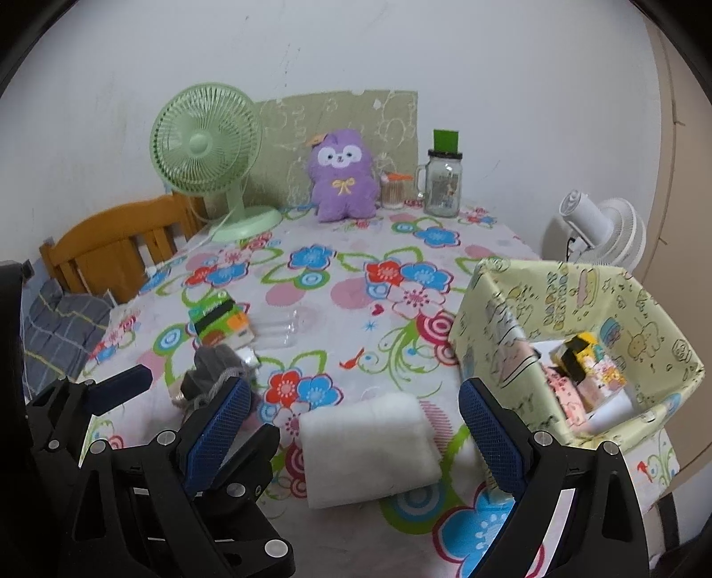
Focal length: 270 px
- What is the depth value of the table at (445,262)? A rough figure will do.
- ~0.38 m
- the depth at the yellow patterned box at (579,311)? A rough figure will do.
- ~0.20 m
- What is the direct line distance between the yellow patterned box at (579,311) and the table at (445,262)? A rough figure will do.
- ~0.21 m
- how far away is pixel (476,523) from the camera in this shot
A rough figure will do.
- ~0.12 m
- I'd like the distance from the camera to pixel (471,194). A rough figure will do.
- ~0.63 m
